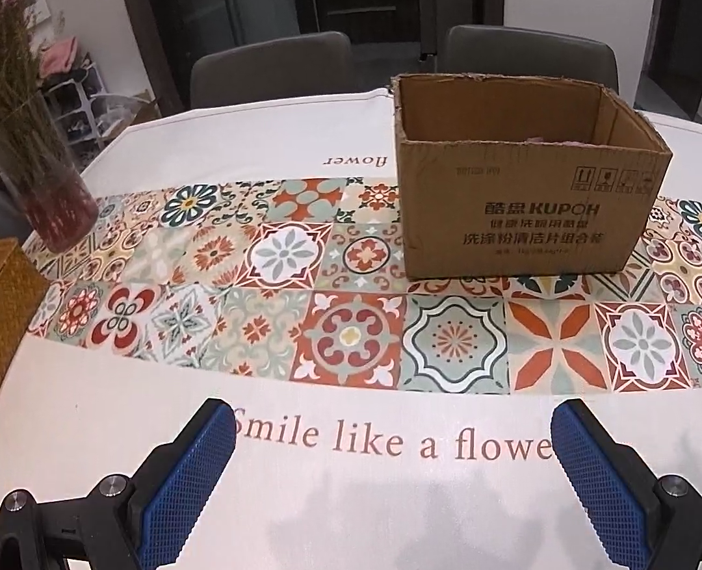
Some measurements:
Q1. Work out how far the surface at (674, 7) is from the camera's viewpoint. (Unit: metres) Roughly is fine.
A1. 1.88

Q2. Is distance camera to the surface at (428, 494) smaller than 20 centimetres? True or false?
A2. false

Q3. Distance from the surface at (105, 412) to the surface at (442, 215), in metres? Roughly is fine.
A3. 0.38

